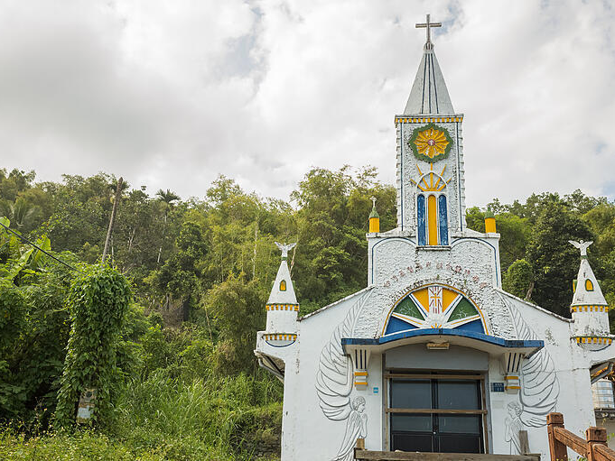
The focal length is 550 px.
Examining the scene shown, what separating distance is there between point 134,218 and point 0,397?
22.3 meters

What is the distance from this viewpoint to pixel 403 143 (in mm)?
10919

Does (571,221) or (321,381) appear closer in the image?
(321,381)

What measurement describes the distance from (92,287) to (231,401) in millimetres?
6983

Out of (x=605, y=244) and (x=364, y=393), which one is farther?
(x=605, y=244)

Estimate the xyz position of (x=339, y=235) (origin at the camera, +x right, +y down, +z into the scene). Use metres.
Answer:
(1.45, 0.21, 25.03)

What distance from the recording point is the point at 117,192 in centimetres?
2318

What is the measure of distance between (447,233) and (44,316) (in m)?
7.84

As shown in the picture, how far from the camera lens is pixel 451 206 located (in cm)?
1050

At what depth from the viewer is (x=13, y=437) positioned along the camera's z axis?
7486 millimetres

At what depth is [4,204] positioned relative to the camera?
2854cm

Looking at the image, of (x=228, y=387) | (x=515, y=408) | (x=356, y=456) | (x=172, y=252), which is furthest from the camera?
(x=172, y=252)

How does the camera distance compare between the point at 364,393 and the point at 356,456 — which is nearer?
the point at 356,456

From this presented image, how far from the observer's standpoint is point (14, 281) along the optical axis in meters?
11.9

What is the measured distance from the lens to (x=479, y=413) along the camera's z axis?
926 cm

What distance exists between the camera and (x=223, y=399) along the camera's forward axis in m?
14.9

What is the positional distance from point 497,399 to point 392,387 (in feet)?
5.77

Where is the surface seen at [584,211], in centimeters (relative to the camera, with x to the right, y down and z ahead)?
(1529, -105, 3019)

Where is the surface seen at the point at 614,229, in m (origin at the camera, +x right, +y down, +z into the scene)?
(13.94, -0.04, 24.86)

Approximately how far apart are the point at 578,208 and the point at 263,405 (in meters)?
22.6

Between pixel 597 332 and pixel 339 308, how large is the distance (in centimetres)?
446

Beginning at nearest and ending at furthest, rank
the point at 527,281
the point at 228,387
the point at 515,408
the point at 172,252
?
the point at 515,408, the point at 228,387, the point at 527,281, the point at 172,252

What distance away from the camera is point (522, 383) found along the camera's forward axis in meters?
9.38
